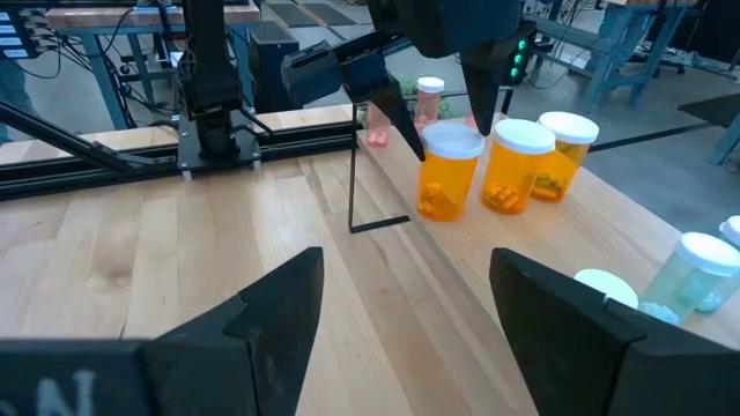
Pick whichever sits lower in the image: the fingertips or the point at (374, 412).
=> The point at (374, 412)
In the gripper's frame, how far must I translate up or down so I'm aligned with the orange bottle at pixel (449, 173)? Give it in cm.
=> 2.0 cm down
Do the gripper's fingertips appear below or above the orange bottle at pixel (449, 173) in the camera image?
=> Below
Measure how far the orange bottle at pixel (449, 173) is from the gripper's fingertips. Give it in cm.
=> About 18.1 cm
